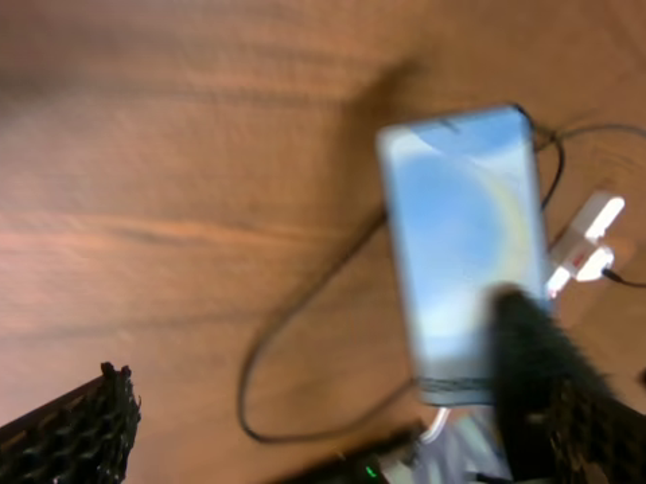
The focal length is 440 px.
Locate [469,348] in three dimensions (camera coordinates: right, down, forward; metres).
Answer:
(0.078, 0.057, 0.230)

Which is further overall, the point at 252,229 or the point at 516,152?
the point at 252,229

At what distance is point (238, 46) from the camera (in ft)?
0.66

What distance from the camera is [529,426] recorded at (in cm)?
21.3

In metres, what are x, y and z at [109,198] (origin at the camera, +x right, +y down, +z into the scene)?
(-0.102, -0.021, 0.214)

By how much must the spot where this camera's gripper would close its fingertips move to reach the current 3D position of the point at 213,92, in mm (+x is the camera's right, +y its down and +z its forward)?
(-55, -104, 113)

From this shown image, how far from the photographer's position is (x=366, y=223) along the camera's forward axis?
325 mm

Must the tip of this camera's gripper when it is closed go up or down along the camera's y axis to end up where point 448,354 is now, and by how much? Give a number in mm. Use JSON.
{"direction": "down", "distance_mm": 27}

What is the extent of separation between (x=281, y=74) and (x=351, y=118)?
0.06 m

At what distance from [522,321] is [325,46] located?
6.80 inches

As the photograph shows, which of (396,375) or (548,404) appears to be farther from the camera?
(396,375)

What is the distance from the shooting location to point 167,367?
30.9cm

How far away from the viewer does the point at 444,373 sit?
9.26 inches

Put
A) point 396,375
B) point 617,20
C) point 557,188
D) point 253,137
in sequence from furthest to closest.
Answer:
1. point 396,375
2. point 557,188
3. point 617,20
4. point 253,137

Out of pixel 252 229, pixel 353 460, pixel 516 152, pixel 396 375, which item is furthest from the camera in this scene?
pixel 353 460

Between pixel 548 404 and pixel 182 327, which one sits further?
pixel 182 327

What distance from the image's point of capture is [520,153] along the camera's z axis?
20.9cm

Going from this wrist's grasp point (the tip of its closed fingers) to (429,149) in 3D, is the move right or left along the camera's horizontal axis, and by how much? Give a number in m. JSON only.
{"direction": "right", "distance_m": 0.051}

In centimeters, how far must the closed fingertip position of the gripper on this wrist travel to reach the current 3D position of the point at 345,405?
44.1

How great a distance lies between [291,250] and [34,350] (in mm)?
156

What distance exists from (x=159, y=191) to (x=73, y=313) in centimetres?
8.5

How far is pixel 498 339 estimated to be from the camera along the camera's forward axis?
22.1cm

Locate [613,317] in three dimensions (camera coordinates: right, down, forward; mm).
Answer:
(603, 158, 870)

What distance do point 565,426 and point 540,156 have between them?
368 mm

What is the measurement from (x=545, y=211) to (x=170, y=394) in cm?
42.0

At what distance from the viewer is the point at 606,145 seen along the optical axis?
0.46 m

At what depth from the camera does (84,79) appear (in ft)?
0.59
